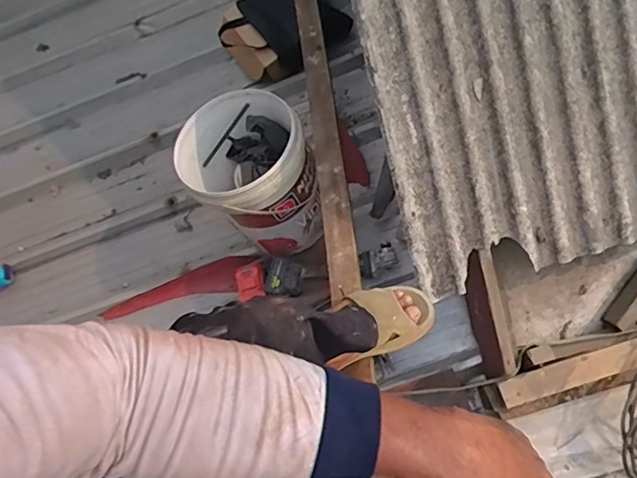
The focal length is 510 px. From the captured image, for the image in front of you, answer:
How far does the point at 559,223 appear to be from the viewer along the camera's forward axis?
101.9 centimetres

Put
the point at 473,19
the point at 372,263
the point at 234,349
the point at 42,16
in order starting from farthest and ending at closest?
the point at 42,16
the point at 372,263
the point at 473,19
the point at 234,349

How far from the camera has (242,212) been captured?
1.208m

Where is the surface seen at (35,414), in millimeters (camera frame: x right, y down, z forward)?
(-144, 90, 272)

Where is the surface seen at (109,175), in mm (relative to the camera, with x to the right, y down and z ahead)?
(-670, -204, 1706)

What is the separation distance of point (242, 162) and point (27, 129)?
91.1cm

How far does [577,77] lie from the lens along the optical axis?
99.1cm

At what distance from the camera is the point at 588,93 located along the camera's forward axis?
996 mm

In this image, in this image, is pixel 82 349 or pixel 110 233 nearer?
pixel 82 349

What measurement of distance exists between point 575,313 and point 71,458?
122.5 centimetres

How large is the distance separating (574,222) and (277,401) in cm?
90.8

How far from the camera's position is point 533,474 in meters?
0.368

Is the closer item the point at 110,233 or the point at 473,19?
the point at 473,19

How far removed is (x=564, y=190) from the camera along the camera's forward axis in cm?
101.8

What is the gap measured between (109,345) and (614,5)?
1111mm

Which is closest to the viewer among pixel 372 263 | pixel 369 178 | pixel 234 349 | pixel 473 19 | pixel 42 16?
pixel 234 349

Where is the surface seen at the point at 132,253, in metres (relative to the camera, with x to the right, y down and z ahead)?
(-0.566, 0.045, 1.608)

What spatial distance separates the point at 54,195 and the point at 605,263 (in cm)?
165.3

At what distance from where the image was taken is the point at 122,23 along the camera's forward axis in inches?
74.93

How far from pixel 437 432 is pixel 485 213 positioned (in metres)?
0.725

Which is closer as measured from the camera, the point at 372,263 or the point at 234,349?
the point at 234,349

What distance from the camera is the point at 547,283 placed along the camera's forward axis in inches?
48.00

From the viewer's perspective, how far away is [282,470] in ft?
1.116
